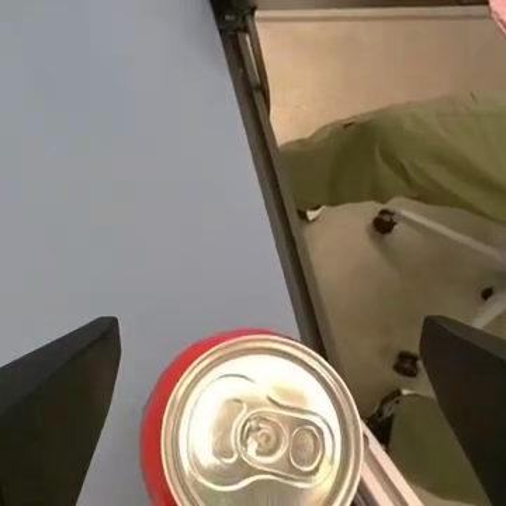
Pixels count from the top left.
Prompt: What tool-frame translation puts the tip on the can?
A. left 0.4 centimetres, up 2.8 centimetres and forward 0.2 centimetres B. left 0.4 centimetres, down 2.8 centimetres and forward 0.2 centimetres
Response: B

